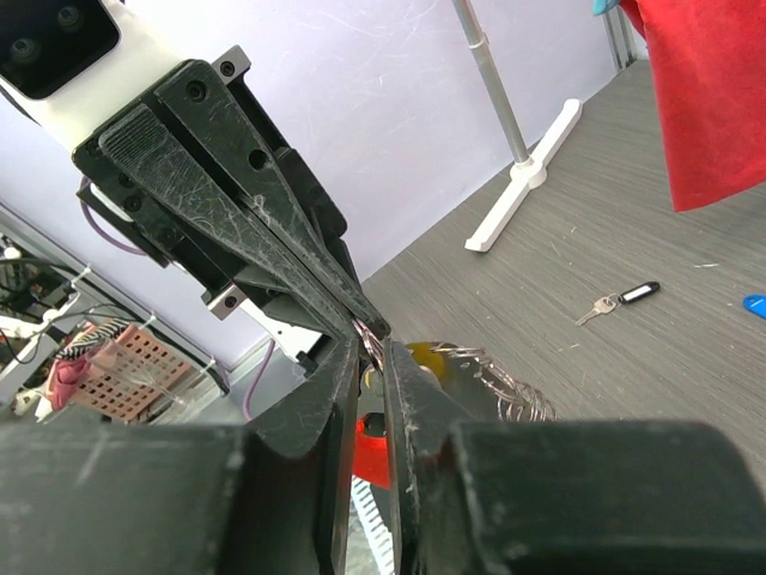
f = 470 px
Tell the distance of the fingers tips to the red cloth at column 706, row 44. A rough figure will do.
38 centimetres.
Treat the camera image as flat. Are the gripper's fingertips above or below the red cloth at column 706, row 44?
Below.
